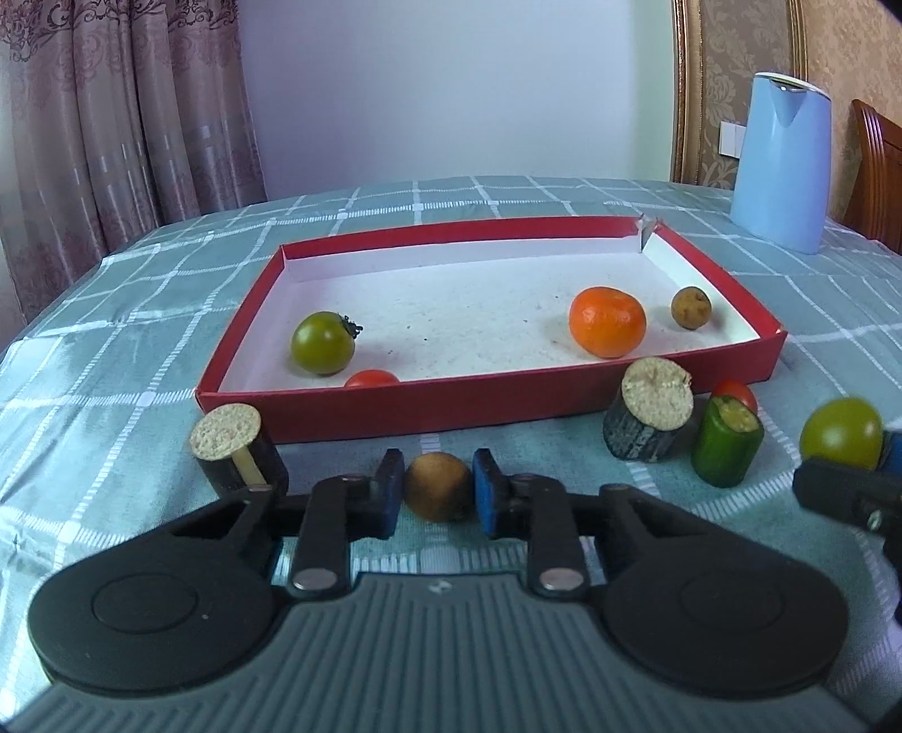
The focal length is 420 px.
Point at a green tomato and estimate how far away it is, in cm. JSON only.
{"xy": [322, 343], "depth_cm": 21.0}
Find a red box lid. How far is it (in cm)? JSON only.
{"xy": [394, 406], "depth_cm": 17.4}
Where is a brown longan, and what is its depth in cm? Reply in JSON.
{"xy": [690, 307], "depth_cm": 23.1}
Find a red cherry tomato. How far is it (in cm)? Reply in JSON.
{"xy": [734, 394], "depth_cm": 16.1}
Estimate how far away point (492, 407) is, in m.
0.180
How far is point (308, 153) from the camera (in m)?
1.128
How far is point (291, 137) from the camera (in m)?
1.104
